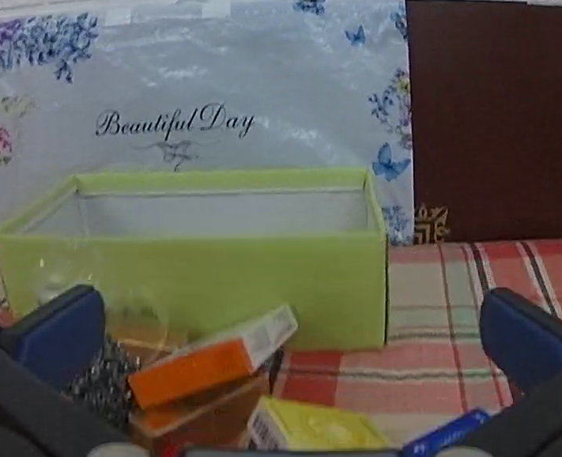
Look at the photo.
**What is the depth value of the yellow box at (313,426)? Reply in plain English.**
Roughly 0.264 metres.

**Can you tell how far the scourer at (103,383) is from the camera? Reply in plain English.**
Looks like 0.284 metres.

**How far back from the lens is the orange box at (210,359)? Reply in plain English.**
Looks like 0.275 metres.

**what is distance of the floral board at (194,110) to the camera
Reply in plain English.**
Around 0.567 metres.

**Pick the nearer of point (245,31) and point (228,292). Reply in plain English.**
Point (228,292) sits closer.

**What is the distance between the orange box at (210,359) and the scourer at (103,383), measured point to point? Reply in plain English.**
Somewhere around 0.060 metres.

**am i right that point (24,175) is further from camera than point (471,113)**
yes

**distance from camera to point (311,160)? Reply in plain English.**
I'd estimate 0.566 metres.

